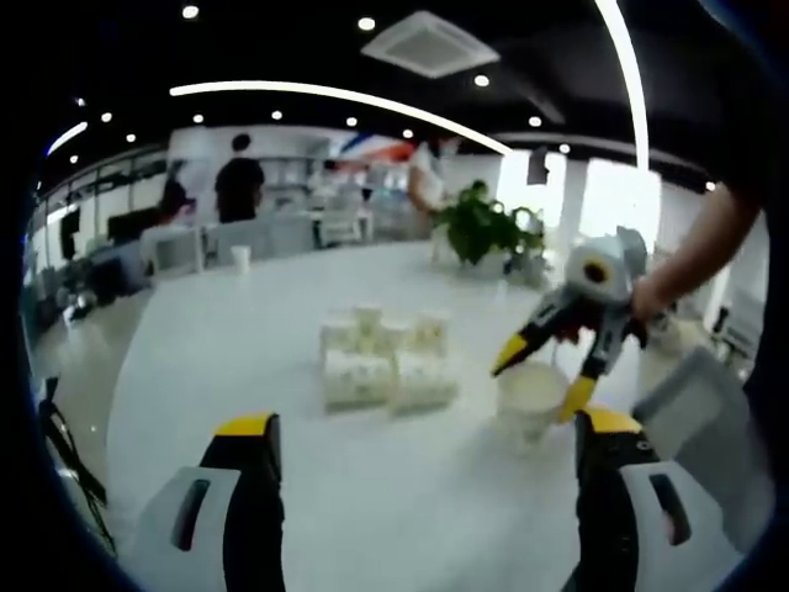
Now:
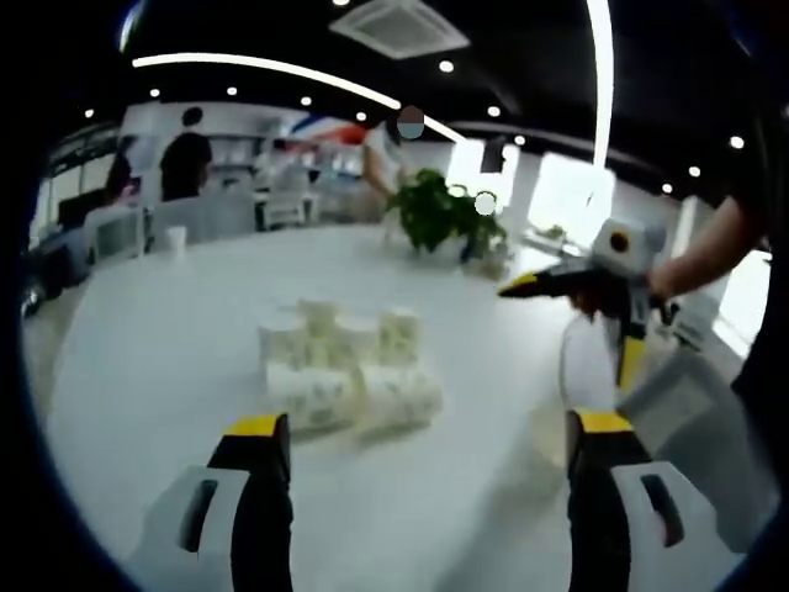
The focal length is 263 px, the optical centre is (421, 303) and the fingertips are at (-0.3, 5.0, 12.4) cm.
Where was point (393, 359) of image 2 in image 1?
[425, 352]
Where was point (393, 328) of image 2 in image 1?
[427, 328]
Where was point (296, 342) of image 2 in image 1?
[349, 336]
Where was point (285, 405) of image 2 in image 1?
[338, 379]
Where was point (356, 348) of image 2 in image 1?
[395, 342]
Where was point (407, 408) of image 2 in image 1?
[430, 391]
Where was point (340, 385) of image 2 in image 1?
[380, 368]
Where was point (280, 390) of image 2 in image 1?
[335, 367]
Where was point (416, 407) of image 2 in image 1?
[438, 391]
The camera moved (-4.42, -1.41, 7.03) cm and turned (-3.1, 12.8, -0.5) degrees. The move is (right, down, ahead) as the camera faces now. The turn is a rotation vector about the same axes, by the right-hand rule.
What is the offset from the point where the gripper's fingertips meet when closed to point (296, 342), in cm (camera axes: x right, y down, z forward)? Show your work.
Match in image 1: (349, 336)
Lens distortion: too large to triangulate
Depth by eye ≈ 24.1 cm
Right of the camera ≈ -12.5 cm
Down from the camera ≈ 3.9 cm
From the fingertips = (right, down, depth) - fingertips = (-12.5, 3.9, 24.1) - (-0.3, 5.0, 12.4) = (-12.2, -1.1, 11.7) cm
Between the fingers? no
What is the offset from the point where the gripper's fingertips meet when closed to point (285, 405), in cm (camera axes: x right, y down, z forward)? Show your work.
Match in image 1: (338, 379)
Lens distortion: too large to triangulate
Depth by eye ≈ 19.0 cm
Right of the camera ≈ -11.6 cm
Down from the camera ≈ 8.6 cm
From the fingertips = (right, down, depth) - fingertips = (-11.6, 8.6, 19.0) - (-0.3, 5.0, 12.4) = (-11.3, 3.6, 6.6) cm
Between the fingers? no
